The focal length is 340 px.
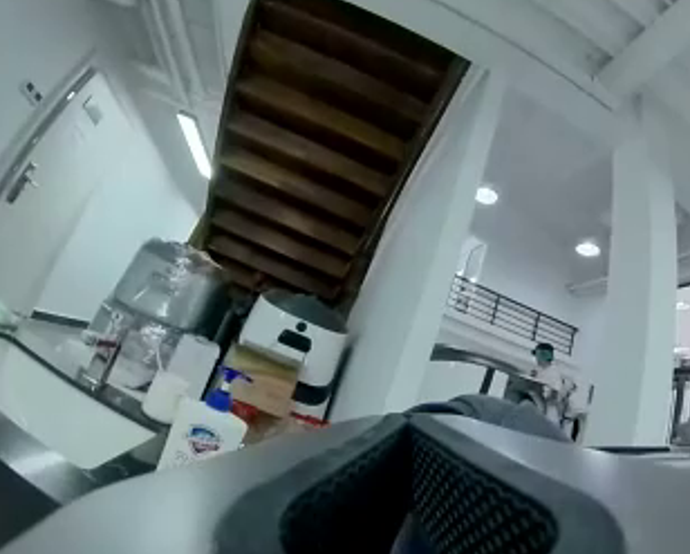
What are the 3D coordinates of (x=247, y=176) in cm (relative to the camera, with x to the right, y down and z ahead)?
(-71.7, -71.9, 238.8)

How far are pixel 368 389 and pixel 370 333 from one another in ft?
1.51

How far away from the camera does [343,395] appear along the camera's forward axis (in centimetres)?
177.1

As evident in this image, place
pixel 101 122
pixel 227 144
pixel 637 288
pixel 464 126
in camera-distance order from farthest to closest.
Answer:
pixel 101 122 > pixel 227 144 > pixel 464 126 > pixel 637 288

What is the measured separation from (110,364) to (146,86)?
10.518 ft

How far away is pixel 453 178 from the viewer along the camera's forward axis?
1.33m

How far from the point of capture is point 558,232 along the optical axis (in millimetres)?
5557

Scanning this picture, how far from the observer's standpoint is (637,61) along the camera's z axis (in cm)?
104.7

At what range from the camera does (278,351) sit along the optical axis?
1672 mm

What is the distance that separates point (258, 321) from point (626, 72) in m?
2.26

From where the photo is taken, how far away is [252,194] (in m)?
2.57

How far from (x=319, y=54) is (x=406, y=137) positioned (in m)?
0.75

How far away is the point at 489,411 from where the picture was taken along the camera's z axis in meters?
0.14

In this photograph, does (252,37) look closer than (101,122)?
Yes

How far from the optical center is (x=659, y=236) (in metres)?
1.11

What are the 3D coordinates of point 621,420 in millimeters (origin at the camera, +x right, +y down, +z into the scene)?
(1007, 566, 967)

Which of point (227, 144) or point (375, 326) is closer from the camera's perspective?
point (375, 326)

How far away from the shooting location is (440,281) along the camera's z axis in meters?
1.15

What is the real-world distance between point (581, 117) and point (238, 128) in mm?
2111

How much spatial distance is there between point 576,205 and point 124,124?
6129 mm

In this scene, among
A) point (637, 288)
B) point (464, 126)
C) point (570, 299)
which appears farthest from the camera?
point (570, 299)

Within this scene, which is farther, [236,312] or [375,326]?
[236,312]

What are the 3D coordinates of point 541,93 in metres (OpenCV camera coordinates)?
(0.989, -0.953, 1.410)
